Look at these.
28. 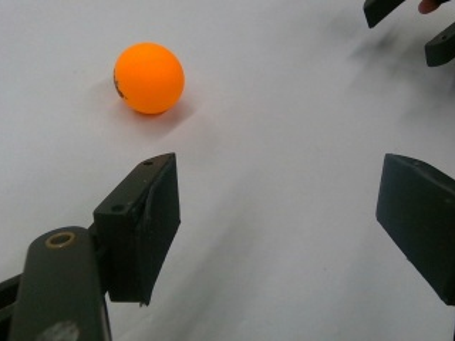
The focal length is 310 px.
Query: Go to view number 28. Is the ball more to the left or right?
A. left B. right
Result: A.
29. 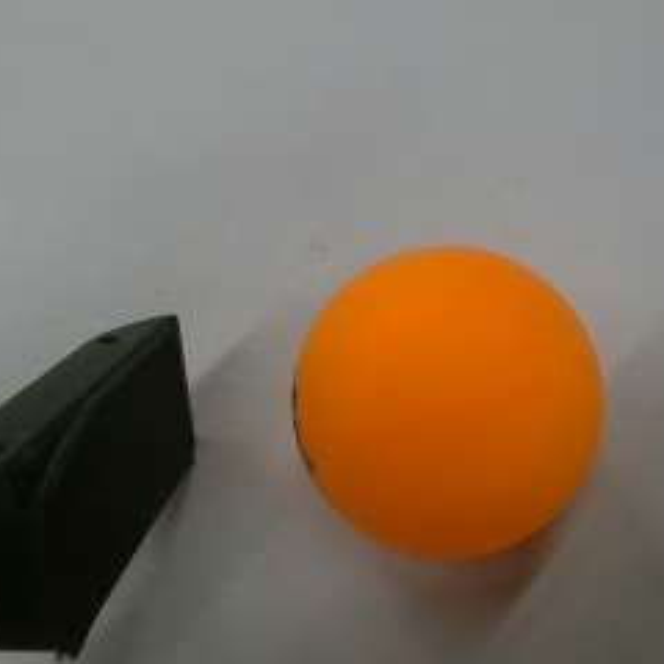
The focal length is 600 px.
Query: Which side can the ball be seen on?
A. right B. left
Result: A.
